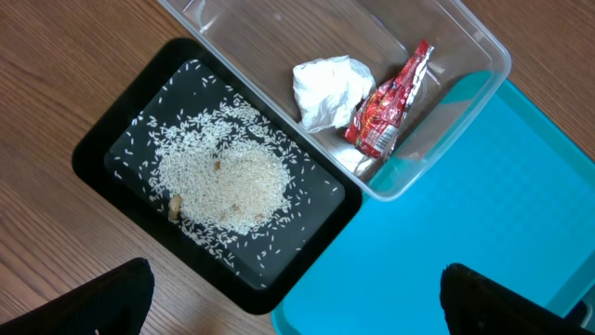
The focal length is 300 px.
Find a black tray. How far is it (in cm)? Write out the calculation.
Location: (257, 297)
Endpoints: (121, 95), (313, 261)
Apparent span = sqrt((313 - 121)^2 + (261 - 95)^2) = 254 px
Real span: about 27.6 cm
Depth = focal length * real span / apparent span = 300 * 27.6 / 254 = 32.6 cm
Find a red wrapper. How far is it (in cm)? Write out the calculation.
Location: (373, 130)
Endpoints: (363, 152), (425, 41)
Apparent span = sqrt((425 - 363)^2 + (152 - 41)^2) = 127 px
Real span: about 13.5 cm
Depth = focal length * real span / apparent span = 300 * 13.5 / 127 = 31.9 cm
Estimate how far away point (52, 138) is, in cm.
34.5
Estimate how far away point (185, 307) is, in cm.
36.3
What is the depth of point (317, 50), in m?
0.36
